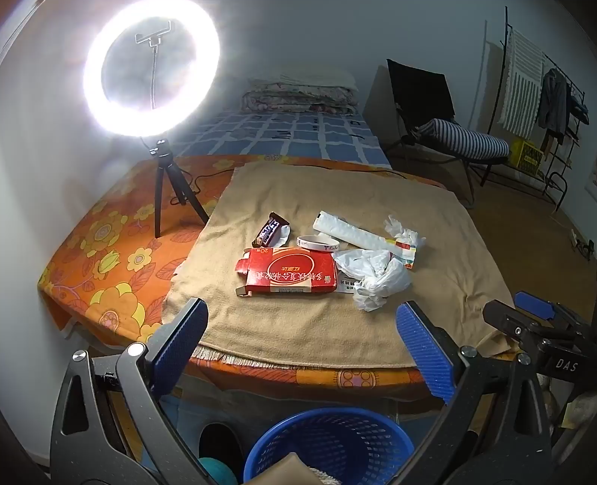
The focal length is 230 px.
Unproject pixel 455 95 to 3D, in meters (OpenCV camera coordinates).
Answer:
(1.387, -1.289, 1.385)

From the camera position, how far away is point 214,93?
1307mm

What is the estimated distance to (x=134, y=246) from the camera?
1.383 feet

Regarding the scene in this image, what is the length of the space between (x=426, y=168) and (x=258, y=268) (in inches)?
65.72

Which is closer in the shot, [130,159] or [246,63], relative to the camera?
[130,159]

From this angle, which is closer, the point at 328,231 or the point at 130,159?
the point at 328,231

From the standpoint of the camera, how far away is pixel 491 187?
1427mm

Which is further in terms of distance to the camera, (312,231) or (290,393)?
(312,231)

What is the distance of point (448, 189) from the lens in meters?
1.313

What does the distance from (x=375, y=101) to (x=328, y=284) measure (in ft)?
6.026

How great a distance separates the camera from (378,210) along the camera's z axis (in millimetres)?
507

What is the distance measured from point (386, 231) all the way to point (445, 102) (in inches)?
62.91

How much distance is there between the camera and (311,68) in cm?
117.5

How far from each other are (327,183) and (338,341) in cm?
40.2

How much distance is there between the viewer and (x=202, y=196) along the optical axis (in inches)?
21.59

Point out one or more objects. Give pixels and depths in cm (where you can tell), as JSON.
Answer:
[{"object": "tan towel", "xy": [318, 209]}, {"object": "table", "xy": [111, 239], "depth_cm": 43.6}, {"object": "blue basket", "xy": [329, 446]}]

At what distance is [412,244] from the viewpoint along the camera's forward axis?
398 millimetres

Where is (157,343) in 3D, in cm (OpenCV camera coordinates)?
(-5.7, 4.2, 7.6)
